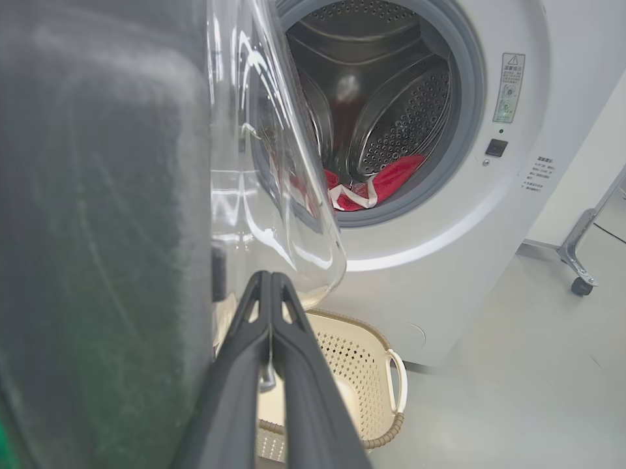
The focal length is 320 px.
Q1. Compare the surface at (539,62) with the castor at (581,286): which one is closer to the camera?
A1. surface at (539,62)

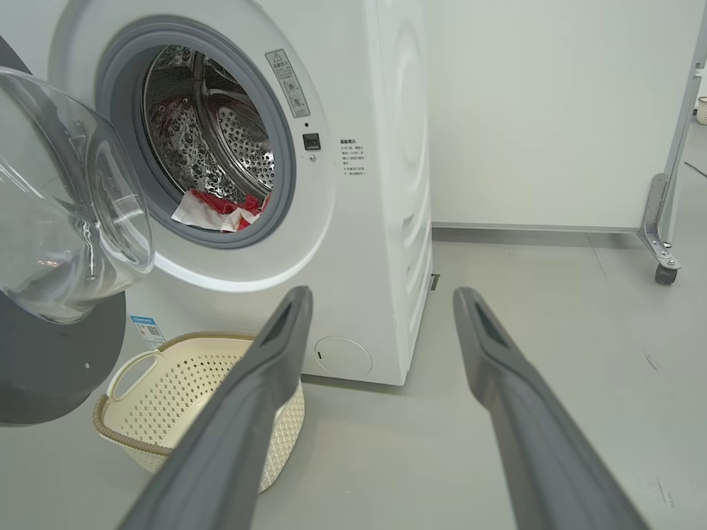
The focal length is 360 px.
Q2. Compare the cream basket at (191,383) with the surface at (606,297): which one is closer to the camera?
A2. cream basket at (191,383)

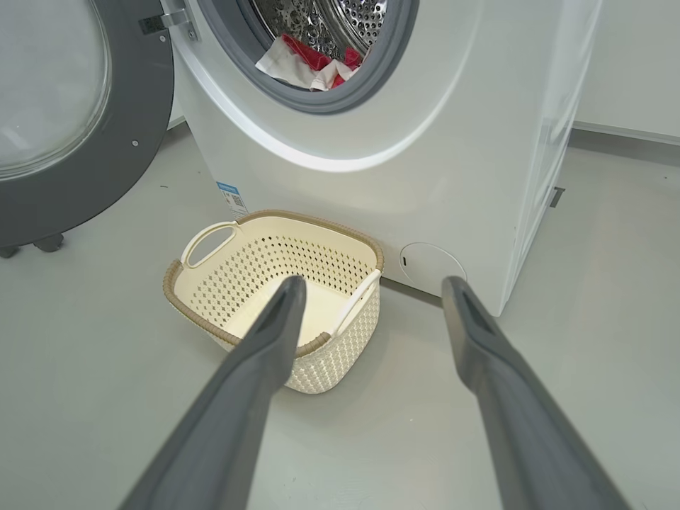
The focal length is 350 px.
Q3. Compare the surface at (484,93) with the basket at (173,284): which one is closer to the camera?
A3. surface at (484,93)

